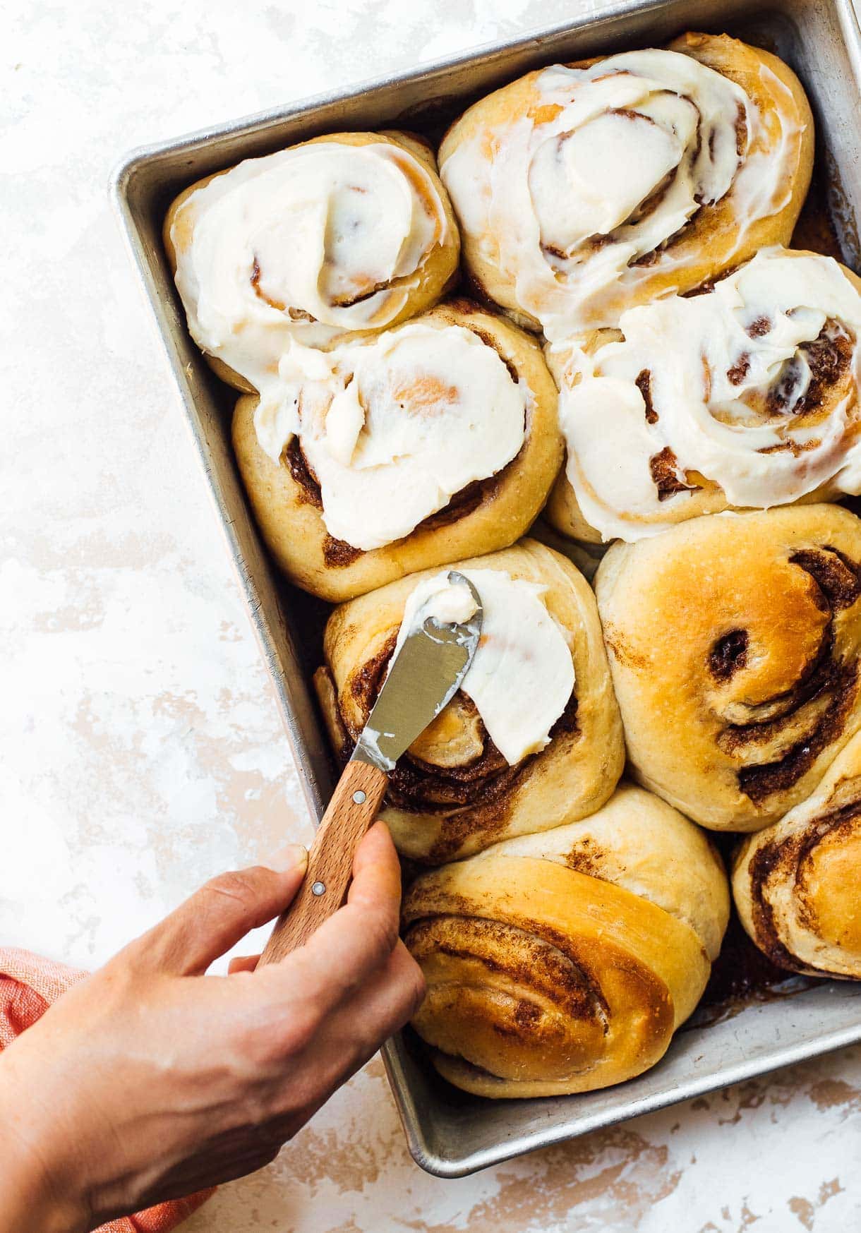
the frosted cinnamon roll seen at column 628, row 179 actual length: 4.1 inches.
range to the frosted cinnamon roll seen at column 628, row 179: 17.1 inches.
